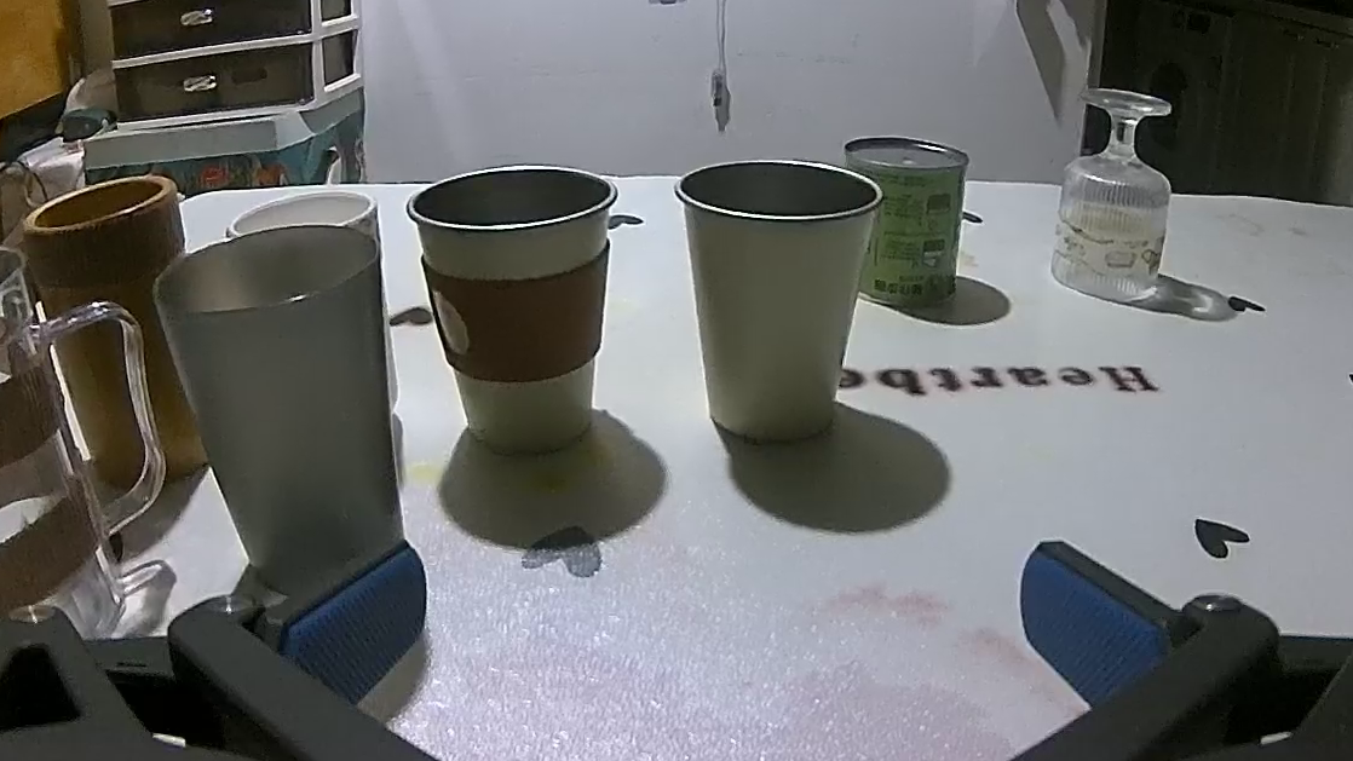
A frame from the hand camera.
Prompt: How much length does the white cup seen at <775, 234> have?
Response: 4.7 inches

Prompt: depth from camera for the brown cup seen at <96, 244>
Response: 10.9 inches

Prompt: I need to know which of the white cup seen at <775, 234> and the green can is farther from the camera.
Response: the green can

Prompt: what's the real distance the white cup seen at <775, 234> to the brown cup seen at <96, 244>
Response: 10.1 inches

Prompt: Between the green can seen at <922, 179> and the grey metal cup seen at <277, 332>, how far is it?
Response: 13.6 inches

